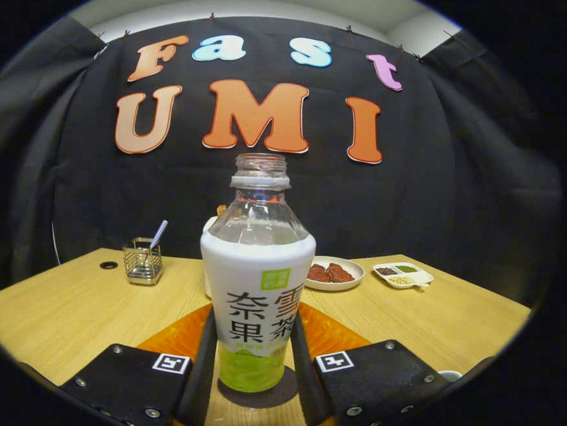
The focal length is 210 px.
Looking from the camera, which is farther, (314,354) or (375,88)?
(375,88)

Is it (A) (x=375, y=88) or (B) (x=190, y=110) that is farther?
(A) (x=375, y=88)

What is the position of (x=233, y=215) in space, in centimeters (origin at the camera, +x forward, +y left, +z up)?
(10.0, 2.4, -0.2)

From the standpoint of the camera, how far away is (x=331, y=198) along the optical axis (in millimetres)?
705

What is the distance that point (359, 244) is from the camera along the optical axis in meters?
0.757

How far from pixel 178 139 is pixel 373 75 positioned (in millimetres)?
897

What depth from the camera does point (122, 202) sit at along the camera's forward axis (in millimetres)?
590

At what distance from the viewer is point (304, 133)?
2.164 ft

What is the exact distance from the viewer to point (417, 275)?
465mm

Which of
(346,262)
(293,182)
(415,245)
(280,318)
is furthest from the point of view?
(415,245)

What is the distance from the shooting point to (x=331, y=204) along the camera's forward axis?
2.321 ft

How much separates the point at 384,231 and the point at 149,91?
1089 millimetres

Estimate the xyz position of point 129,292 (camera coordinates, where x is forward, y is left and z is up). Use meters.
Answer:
(0.325, 0.309, -0.192)

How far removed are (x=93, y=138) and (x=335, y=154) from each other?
0.920 meters

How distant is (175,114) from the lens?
574 mm

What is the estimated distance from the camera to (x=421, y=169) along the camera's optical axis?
2.608 ft

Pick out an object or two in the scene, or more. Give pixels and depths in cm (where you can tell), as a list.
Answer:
- bottle [257,283]: 8.9 cm
- dark coaster [258,395]

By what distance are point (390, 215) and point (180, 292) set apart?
772mm
